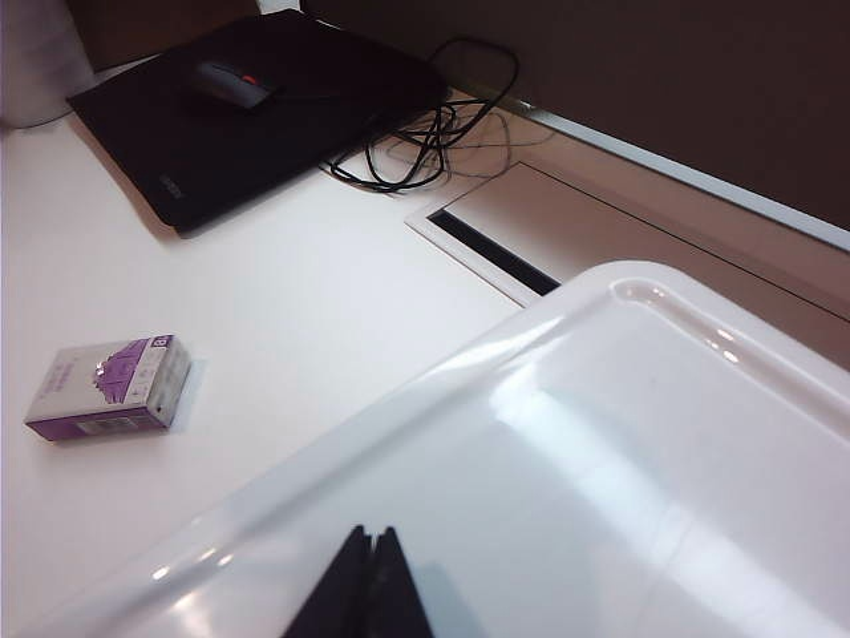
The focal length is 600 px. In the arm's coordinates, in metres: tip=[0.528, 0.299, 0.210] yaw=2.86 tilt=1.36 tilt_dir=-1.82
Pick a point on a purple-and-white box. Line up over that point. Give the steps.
Purple-and-white box: pixel (122, 386)
Spot straight below the gripper: below the image
Offset right in the image ~ -0.190 m
Offset up in the image ~ 0.171 m
Image right, in the arm's axes = (cos(yaw), sin(yaw)) = (cos(2.86), sin(2.86)) = (-0.961, 0.278)
Image up, in the arm's axes = (-sin(yaw), cos(yaw)) = (-0.278, -0.961)
Move = offset right * image right + offset up * image up = -0.190 * (-0.961, 0.278) + 0.171 * (-0.278, -0.961) = (0.135, -0.217) m
New position = tip + move = (0.528, 0.299) + (0.135, -0.217) = (0.663, 0.082) m
Length of the move = sqrt(0.135**2 + (-0.217)**2) = 0.256 m
Lined up already (within 0.02 m)? 0.256 >= 0.02, so no
